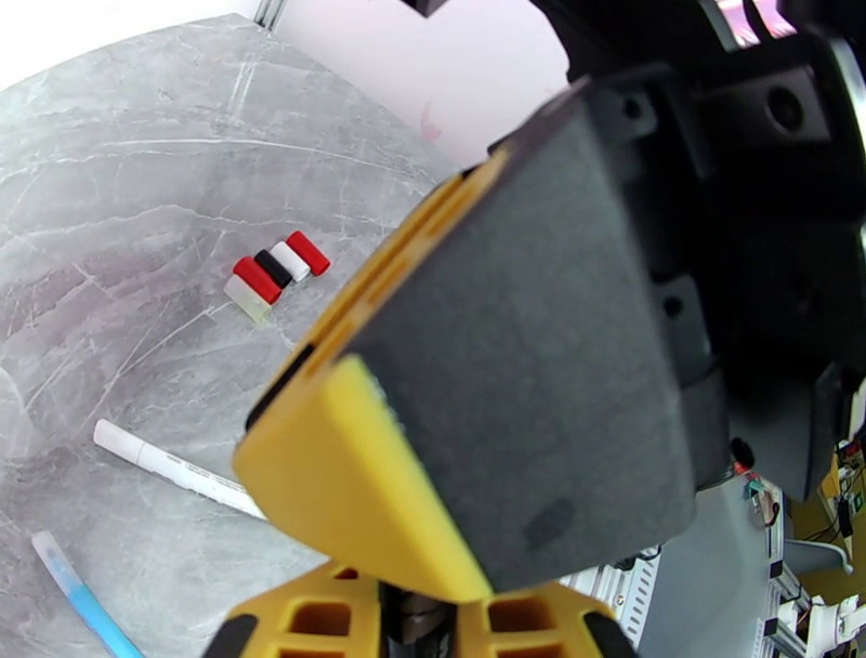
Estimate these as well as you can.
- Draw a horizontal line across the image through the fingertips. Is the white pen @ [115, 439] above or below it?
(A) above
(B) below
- (A)
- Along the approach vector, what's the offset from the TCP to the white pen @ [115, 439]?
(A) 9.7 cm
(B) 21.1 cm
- (A)
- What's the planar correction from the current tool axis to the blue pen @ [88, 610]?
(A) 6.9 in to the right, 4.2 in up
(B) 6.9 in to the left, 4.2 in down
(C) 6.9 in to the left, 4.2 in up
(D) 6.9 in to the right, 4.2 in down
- (B)
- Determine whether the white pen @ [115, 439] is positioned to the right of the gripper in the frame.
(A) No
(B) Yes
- (A)
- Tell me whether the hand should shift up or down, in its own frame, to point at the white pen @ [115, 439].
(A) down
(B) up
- (A)
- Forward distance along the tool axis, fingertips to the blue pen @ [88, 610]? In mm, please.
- 9 mm.
